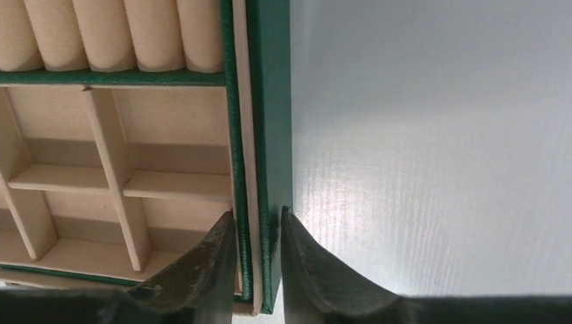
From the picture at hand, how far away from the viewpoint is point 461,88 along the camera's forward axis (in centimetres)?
15.2

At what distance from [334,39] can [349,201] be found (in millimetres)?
76

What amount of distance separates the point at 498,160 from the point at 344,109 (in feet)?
0.223

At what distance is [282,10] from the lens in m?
0.129

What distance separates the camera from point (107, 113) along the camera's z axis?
12.2 centimetres

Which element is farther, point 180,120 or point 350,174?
point 350,174

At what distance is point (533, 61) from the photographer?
14.4 centimetres

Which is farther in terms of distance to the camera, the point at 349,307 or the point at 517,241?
the point at 517,241

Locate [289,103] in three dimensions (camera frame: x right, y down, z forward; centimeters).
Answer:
(0.1, -2.4, 15.6)

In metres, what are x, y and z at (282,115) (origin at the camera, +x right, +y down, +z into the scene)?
(-0.002, -0.017, 0.141)

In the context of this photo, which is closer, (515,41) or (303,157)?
(515,41)

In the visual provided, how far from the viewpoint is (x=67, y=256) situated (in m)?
0.154

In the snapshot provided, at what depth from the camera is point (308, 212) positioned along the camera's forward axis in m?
0.189

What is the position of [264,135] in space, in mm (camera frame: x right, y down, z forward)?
(-6, -8, 110)

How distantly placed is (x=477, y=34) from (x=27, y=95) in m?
0.166

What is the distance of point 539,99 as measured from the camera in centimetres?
15.0

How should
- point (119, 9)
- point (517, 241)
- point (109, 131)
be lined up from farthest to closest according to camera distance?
1. point (517, 241)
2. point (109, 131)
3. point (119, 9)

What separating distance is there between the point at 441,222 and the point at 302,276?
0.116 metres

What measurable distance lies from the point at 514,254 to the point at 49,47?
20.9 cm

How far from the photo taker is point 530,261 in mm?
183

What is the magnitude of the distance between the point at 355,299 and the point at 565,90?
5.18 inches

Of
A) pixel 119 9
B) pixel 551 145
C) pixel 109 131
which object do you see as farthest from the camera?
pixel 551 145

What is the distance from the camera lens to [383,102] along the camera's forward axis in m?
0.159
